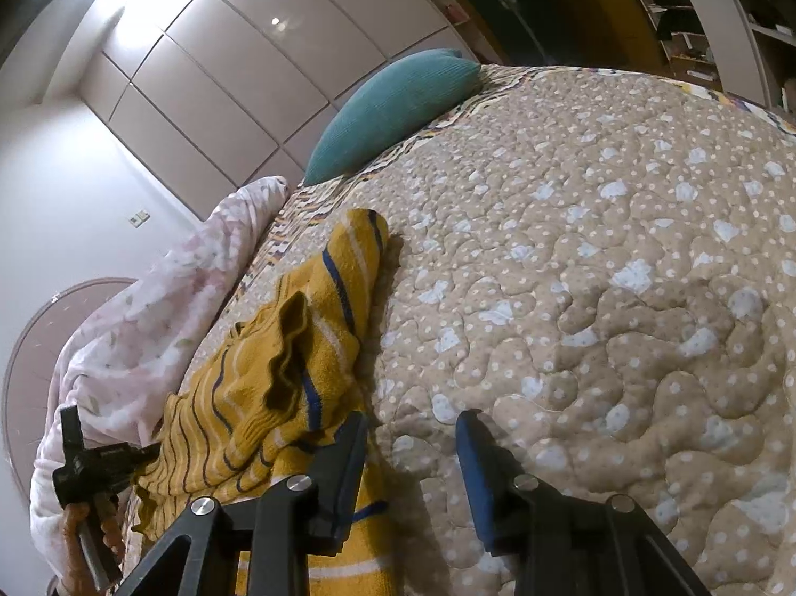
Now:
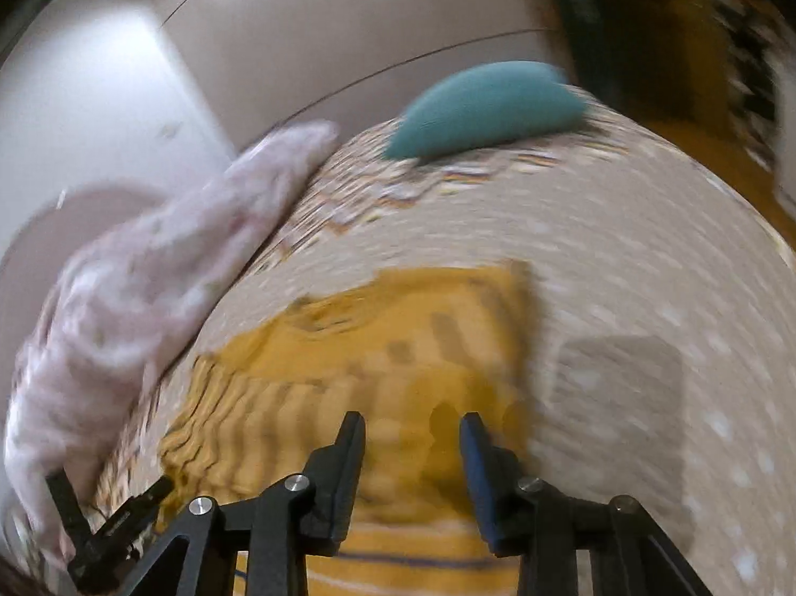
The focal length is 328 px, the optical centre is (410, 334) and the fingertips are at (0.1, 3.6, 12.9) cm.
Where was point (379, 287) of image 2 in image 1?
[282, 289]
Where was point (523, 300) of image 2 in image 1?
[375, 245]
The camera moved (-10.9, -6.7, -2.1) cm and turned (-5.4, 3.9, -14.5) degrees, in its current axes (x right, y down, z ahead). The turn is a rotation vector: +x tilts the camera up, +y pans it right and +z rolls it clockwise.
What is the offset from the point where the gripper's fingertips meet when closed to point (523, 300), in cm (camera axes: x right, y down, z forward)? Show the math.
In image 1: (375, 245)
Lens distortion: small
Without the rotation = (375, 245) rotated by (5.4, -3.9, 14.5) degrees = (379, 201)
Shift in x = 379 - 523 = -144 px
Pixels from centre = 379 - 410 = -31 px
Depth = (focal length · move right - pixels from centre · move ahead) / shift = (328 · (-10.9) - (-31) · (-2.1)) / (-144) = (-3575.2 - 65.1) / (-144) = -3640.3 / (-144) = 25.3 cm
Right of the camera ≈ 9.2 cm
Down from the camera ≈ -2.8 cm
From the fingertips = (right, down, depth) - fingertips = (9.2, -2.8, 25.3) - (0.1, 3.6, 12.9) = (9.1, -6.4, 12.4) cm
If I closed now, would that point be between the fingertips? no
